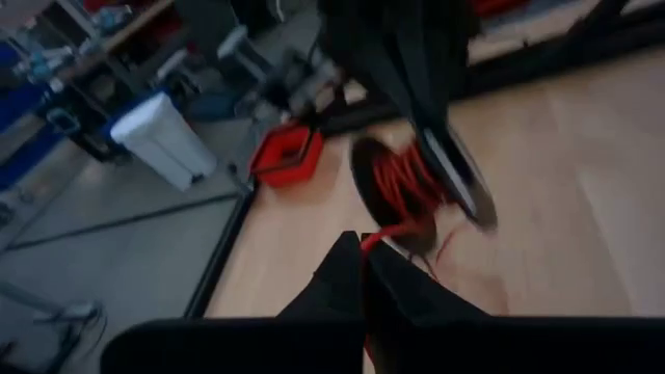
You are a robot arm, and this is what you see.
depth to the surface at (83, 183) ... 399 centimetres
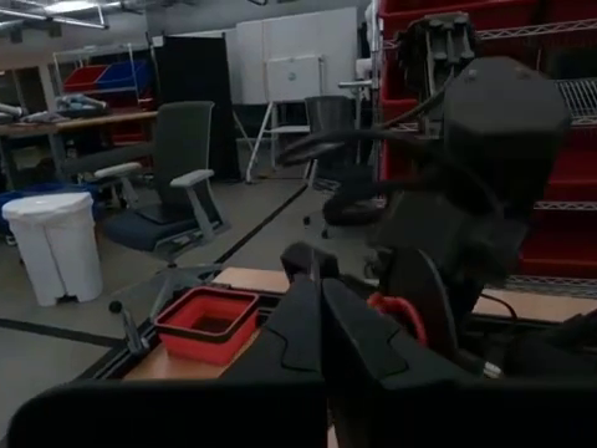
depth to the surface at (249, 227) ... 330 centimetres
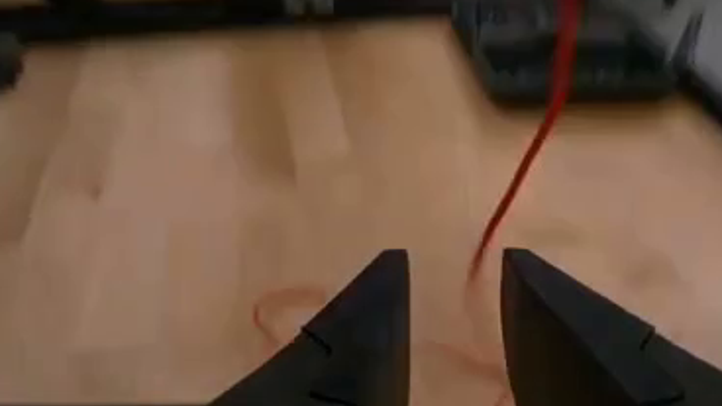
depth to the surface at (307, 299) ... 37 centimetres
